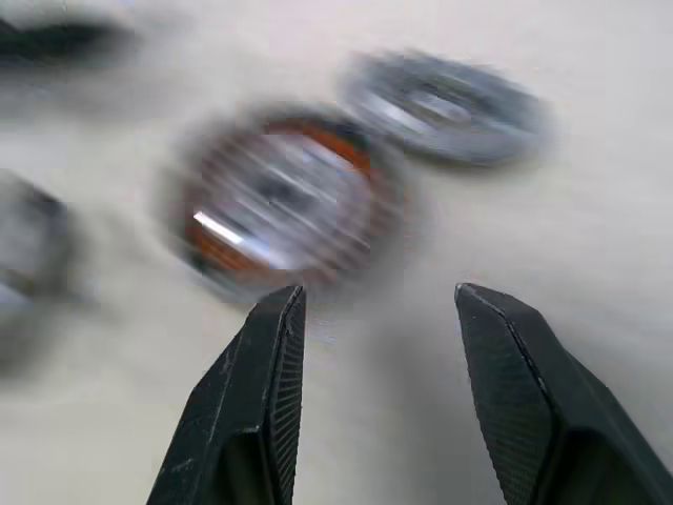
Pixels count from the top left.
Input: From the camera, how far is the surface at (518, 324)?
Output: 0.074 m
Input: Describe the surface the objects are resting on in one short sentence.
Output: The objects rest on a plain, pale surface.
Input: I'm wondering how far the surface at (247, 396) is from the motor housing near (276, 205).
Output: 0.110 m
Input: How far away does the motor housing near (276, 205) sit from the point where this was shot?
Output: 0.165 m
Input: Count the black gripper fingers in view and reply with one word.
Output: Two
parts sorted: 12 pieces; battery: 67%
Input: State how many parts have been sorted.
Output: 12 pieces
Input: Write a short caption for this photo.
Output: Gripper above blurry round parts
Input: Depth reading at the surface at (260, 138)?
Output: 0.185 m
